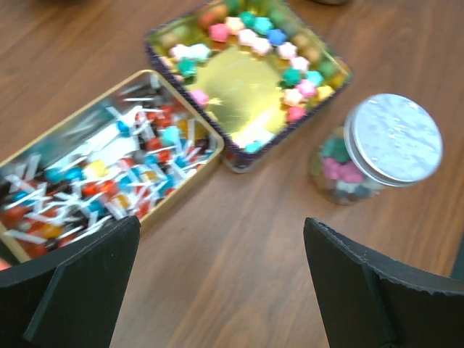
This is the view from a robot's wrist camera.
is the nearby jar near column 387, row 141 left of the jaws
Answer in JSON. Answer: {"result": false}
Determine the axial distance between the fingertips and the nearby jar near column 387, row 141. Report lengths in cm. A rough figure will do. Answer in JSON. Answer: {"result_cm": 10}
